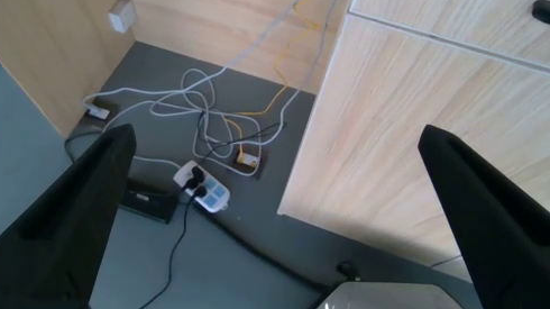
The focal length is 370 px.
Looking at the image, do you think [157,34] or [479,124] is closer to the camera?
[479,124]

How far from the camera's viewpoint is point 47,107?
3.276 feet

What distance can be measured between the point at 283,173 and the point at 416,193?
476 millimetres

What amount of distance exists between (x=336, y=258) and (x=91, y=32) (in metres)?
0.957

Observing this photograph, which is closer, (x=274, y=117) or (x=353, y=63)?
(x=353, y=63)

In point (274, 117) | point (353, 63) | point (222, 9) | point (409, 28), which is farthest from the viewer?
point (274, 117)

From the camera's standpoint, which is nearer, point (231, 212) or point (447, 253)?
point (447, 253)

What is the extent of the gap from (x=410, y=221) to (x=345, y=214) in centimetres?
14.4

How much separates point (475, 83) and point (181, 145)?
2.819 ft

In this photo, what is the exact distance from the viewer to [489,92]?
18.42 inches

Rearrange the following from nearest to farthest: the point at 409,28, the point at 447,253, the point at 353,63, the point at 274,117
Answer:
the point at 409,28 → the point at 353,63 → the point at 447,253 → the point at 274,117

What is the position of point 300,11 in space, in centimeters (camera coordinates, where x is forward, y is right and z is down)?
(99.2, 6.8, -38.0)

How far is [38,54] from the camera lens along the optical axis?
910 millimetres

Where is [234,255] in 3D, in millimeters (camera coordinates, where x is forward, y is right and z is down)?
(1028, -111, 276)

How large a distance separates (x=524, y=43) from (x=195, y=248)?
0.867 metres

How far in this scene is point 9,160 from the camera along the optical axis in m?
1.057

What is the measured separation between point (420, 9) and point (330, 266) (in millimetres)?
795

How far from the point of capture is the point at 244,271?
1.015 meters

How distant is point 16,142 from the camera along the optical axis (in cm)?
108.3

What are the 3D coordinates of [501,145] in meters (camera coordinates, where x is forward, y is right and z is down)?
(0.544, 0.317, -0.013)

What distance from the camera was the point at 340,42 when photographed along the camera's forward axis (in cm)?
46.3

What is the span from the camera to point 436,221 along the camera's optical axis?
2.640ft

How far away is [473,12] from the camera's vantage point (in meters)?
0.383
